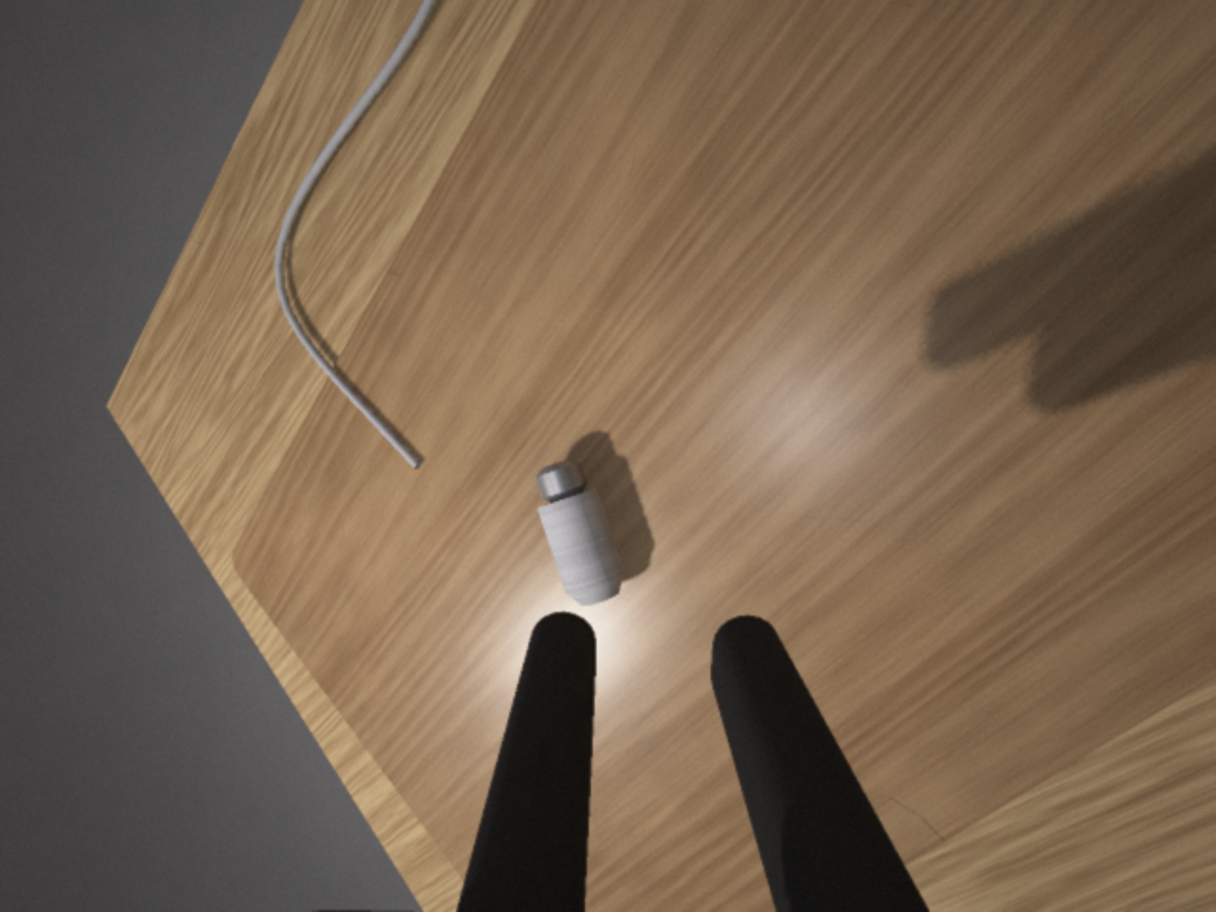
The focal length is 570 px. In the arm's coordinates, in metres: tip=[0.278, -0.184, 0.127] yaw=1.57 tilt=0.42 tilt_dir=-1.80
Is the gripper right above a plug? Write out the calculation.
Plug: at (578, 534)
Spot straight below the gripper: (743, 544)
Error right in the image ≈ -0.055 m
Error up in the image ≈ 0.002 m
Image right, in the arm's axes = (cos(yaw), sin(yaw)) = (cos(1.57), sin(1.57)) = (0.001, 1.000)
Image up, in the arm's axes = (-sin(yaw), cos(yaw)) = (-1.000, 0.001)
Move = error right × image right + error up × image up = -0.055 × (0.001, 1.000) + 0.002 × (-1.000, 0.001) = (-0.002, -0.055) m
Target = tip + move = (0.278, -0.184) + (-0.002, -0.055) = (0.276, -0.239) m
Length of the move = √((-0.002)² + (-0.055)²) = 0.055 m
Lined up (within 0.02 m)? 0.055 ≥ 0.02, so no
